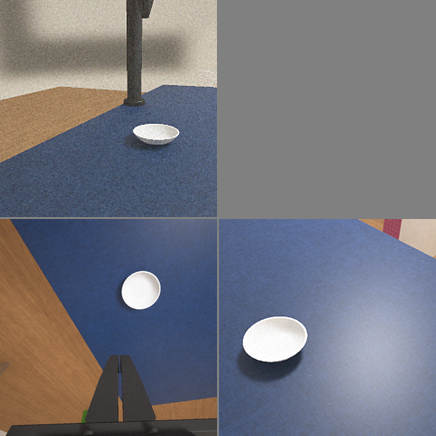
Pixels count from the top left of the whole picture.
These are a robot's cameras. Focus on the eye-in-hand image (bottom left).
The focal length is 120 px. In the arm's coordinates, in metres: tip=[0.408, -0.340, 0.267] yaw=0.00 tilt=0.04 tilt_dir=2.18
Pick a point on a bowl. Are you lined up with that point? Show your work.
Bowl: at (141, 290)
Spot straight below the gripper: (120, 278)
Gap right in the image: about 0.064 m
Gap up in the image: about -0.033 m
Image right, in the arm's axes = (cos(yaw), sin(yaw)) = (cos(0.00), sin(0.00)) = (1.000, 0.000)
Image up, in the arm's axes = (-sin(yaw), cos(yaw)) = (0.000, 1.000)
Move = gap right * image right + gap up * image up = 0.064 * (1.000, 0.000) + (-0.033) * (0.000, 1.000) = (0.064, -0.033) m
Target = tip + move = (0.408, -0.340) + (0.064, -0.033) = (0.472, -0.373) m
Distance to move = sqrt(0.064^2 + (-0.033)^2) = 0.072 m
Lined up (within 0.02 m)? 0.072 >= 0.02, so no
